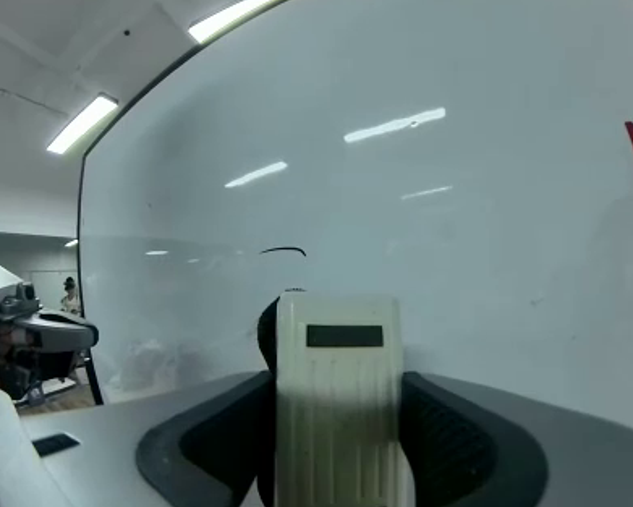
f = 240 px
Seen from the camera, the eraser @ [337, 417] lies at a depth of 0.084 metres.
From the camera, the surface at [216, 350] is more distant than the surface at [405, 86] by 0.085 metres.
The surface at [384, 159] sits 0.214 metres from the camera.
As the crow flies, the eraser @ [337, 417] to the surface at [384, 159] is 0.206 metres.
The 3D distance between the surface at [216, 350] and the surface at [110, 276] comes to 0.331 metres.
When the surface at [481, 293] and the surface at [110, 276] are compared by camera distance, the farther is the surface at [110, 276].
